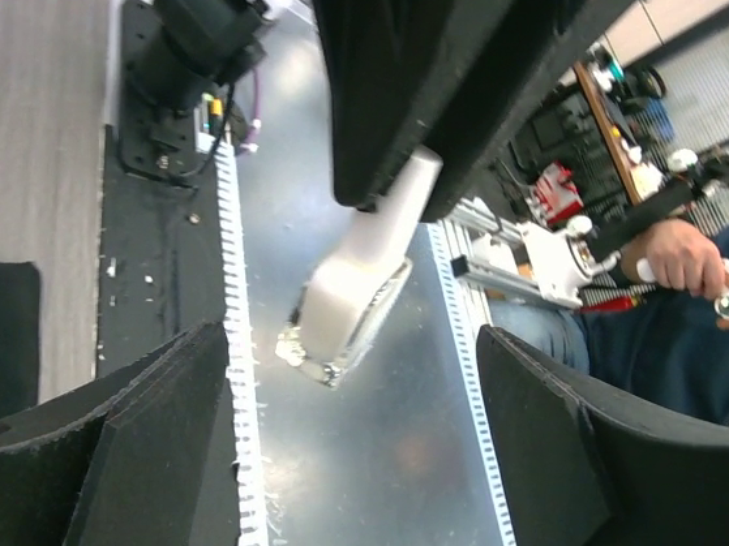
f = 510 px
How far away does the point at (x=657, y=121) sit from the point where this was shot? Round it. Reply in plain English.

Roughly 3.50 metres from the viewpoint.

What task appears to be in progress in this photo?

The gripper appears to be handling a white-handled tool over a grey work surface.

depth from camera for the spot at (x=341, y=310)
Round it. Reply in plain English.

0.12 metres from the camera.

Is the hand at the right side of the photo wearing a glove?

No, the hand at the right side of the photo is bare.

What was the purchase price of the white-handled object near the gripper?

The purchase price of that object cannot be determined from the photo.

